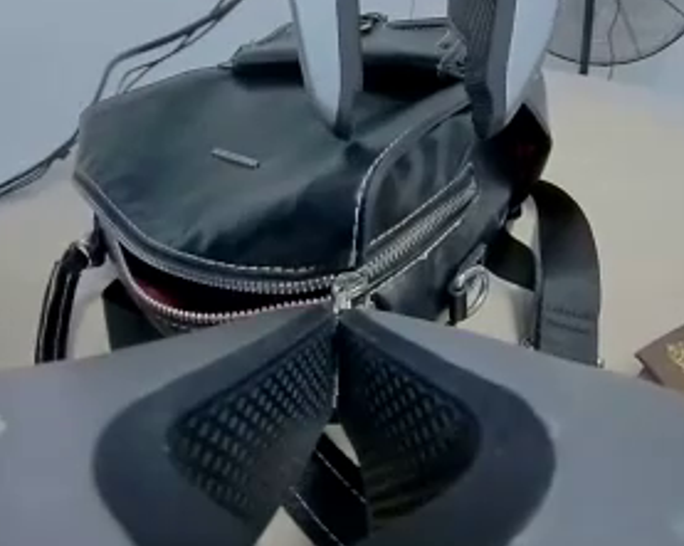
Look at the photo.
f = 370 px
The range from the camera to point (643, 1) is 0.79 m.
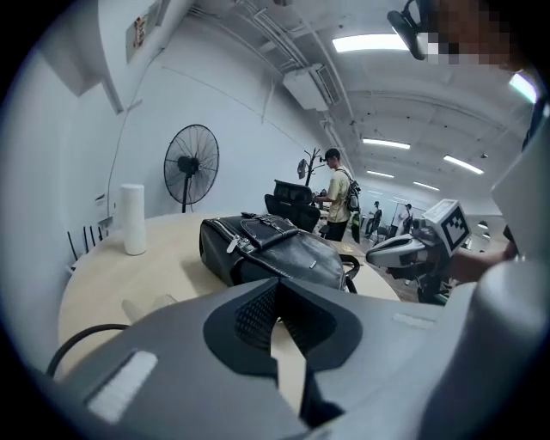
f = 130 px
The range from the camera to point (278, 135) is 2.14 m.
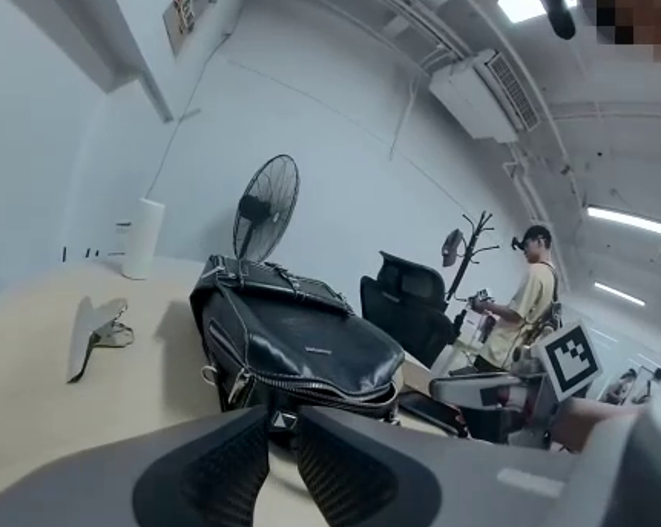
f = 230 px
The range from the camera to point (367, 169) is 2.06 m.
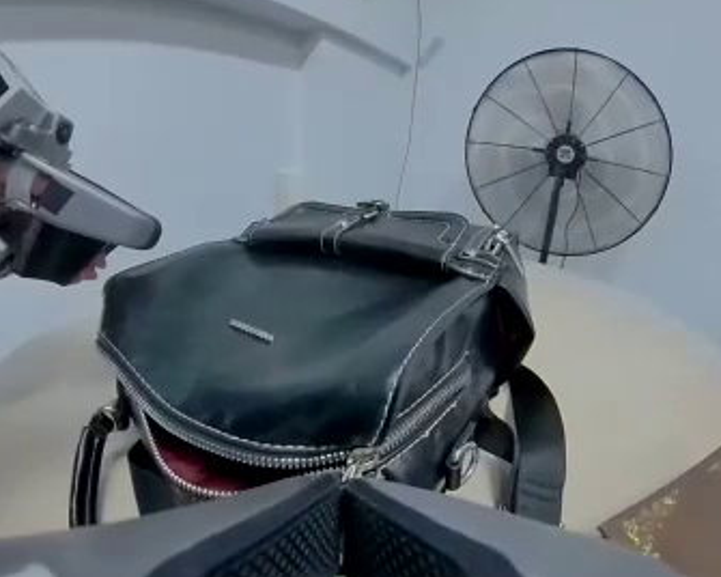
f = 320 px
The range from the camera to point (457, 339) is 0.16 m.
